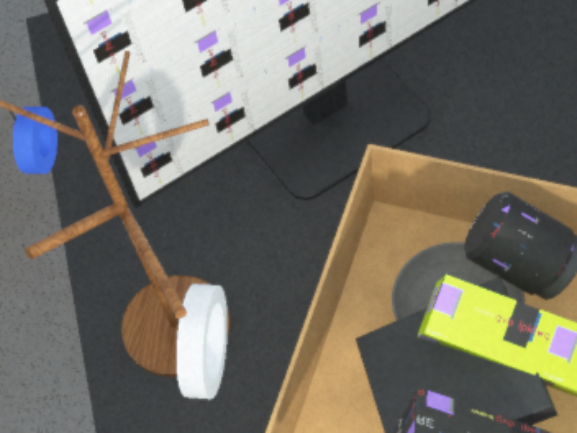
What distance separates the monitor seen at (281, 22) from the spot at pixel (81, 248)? about 0.40 m
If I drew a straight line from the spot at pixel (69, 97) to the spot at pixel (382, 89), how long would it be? about 0.44 m
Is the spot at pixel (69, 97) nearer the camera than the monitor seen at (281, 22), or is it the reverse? the monitor seen at (281, 22)
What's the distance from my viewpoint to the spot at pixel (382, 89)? about 1.42 m
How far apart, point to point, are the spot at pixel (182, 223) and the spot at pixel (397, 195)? about 0.28 m
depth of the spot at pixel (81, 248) about 1.34 m
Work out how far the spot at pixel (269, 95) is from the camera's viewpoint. about 1.27 m
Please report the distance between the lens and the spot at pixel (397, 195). about 1.31 m
